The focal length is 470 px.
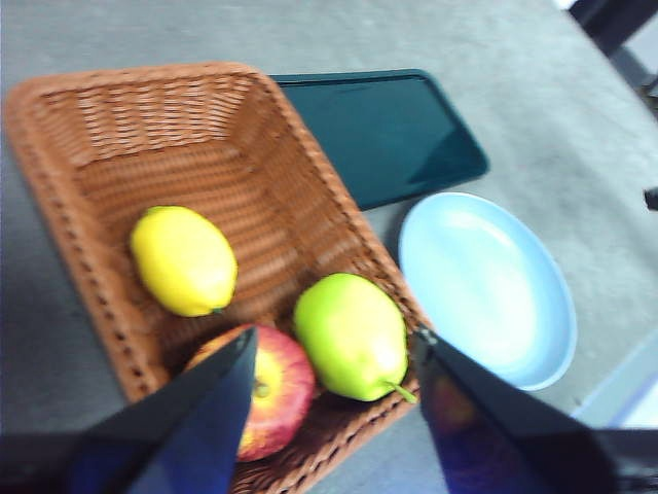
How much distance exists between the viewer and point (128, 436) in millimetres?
56

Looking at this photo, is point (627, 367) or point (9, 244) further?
point (627, 367)

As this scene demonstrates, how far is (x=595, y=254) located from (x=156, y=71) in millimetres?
531

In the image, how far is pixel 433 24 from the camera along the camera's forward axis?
0.676 metres

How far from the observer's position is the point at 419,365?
0.356 ft

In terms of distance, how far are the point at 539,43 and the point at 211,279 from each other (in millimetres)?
766

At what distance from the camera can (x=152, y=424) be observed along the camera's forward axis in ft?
0.217

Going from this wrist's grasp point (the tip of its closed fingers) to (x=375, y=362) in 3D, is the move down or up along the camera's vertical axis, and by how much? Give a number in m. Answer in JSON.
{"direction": "down", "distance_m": 0.043}

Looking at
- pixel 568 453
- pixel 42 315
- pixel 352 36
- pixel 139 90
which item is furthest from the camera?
pixel 352 36

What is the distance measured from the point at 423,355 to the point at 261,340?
6.39 inches

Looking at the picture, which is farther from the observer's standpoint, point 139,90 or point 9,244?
point 139,90

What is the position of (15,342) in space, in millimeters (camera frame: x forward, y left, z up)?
(277, 190, -56)

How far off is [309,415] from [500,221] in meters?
0.320

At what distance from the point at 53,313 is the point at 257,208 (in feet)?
0.534

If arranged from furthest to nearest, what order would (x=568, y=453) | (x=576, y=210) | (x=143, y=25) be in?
1. (x=576, y=210)
2. (x=143, y=25)
3. (x=568, y=453)

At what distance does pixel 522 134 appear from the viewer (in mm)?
641

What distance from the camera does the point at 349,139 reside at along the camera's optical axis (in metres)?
0.478

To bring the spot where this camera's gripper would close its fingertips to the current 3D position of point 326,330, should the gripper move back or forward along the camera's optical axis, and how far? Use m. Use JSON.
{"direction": "forward", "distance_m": 0.160}

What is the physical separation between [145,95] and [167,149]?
47 mm

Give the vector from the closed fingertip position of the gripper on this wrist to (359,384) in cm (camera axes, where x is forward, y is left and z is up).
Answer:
(15.2, -1.4, -5.6)

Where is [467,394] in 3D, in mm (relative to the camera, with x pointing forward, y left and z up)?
(80, -22, -25)

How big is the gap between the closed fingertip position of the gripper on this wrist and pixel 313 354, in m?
0.171

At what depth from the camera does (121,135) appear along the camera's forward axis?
0.347 metres

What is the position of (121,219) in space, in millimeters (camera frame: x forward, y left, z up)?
(333, 153, 20)

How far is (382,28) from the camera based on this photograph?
0.612 m

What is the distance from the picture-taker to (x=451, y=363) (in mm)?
90

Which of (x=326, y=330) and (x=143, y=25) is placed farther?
(x=143, y=25)
